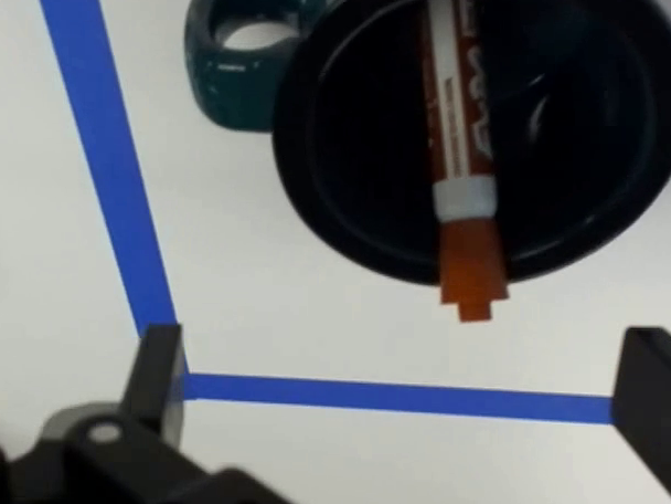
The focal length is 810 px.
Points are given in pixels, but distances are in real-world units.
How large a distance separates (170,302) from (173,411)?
0.884 ft

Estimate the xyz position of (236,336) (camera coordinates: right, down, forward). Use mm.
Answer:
(-52, 44, 416)

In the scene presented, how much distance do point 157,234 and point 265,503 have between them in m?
0.290

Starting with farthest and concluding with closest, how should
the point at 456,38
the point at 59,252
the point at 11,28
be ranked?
the point at 59,252, the point at 11,28, the point at 456,38

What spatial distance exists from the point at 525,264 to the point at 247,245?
0.529 ft

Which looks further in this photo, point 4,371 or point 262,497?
point 4,371

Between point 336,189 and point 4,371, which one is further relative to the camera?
point 4,371

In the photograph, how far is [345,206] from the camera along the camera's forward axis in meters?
0.235

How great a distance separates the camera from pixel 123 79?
31.2 cm

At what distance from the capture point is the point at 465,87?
231 millimetres

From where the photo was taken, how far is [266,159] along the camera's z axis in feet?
1.098

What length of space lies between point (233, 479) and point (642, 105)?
0.155 meters

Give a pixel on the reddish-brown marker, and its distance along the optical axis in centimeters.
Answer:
(461, 115), 23.0 centimeters

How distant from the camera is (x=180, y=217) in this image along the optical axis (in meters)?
0.361

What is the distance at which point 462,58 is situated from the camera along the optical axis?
0.232 m

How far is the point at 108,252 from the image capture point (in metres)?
0.381

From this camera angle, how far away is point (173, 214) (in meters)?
0.360

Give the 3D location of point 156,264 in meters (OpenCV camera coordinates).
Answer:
(-0.087, 0.006, 0.383)
